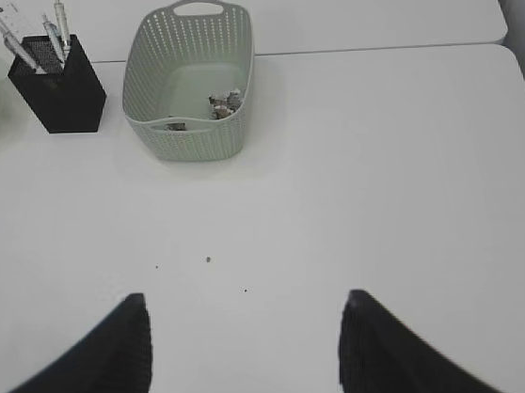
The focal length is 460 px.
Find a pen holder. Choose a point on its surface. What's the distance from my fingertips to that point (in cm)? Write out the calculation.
Where the fingertips would meet: at (243, 304), depth ≈ 12.1 cm
Pen holder: at (67, 98), depth ≈ 59.2 cm
Forward = object depth − fingertip depth = 59.2 − 12.1 = 47.1 cm
Right of the fingertips ≈ -22.9 cm
Down from the fingertips ≈ -16.5 cm
Distance = √(forward² + right² + down²) = √(47.1² + (-22.9)² + (-16.5)²) = 54.9 cm
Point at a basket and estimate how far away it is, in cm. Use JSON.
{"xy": [185, 58], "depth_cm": 68.7}
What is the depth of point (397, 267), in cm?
50.5
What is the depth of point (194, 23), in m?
0.642
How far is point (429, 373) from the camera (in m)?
0.079
